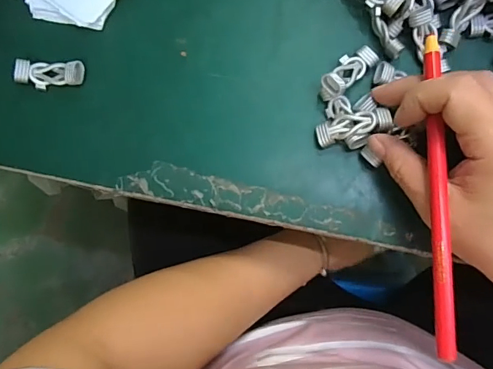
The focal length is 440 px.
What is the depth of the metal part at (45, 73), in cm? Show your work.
Edge pixels: (13, 74), (85, 76)
Real size across the view ≈ 4.8 cm
Size in pixels = √((85 - 13)² + (76 - 74)²) = 72 px
Depth = focal length · real size / size in pixels = 440 · 4.8 / 72 = 29.3 cm
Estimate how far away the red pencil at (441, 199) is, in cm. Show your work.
Edge pixels: (431, 34), (448, 363)
Real size across the view ≈ 17.1 cm
Size in pixels = √((448 - 431)² + (363 - 34)²) = 329 px
Depth = focal length · real size / size in pixels = 440 · 17.1 / 329 = 22.9 cm
